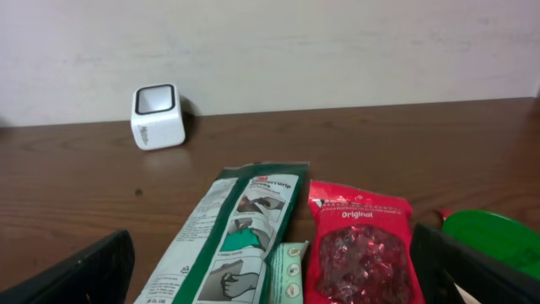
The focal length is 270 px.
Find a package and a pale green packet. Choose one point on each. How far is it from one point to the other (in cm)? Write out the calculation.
Package: pixel (213, 269), depth ≈ 24.2 cm
Pale green packet: pixel (285, 283), depth ≈ 23.2 cm
Offset across the image ≈ 6.4 cm
Depth offset = 24.2 − 23.2 = 1.0 cm
Distance = √(offset across the image² + depth offset²) = √(6.4² + 1.0²) = 6.5 cm
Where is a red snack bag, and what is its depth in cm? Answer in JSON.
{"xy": [360, 270], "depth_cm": 23.5}
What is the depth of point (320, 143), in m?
0.48
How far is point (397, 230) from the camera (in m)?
0.26
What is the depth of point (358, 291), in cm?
22.1
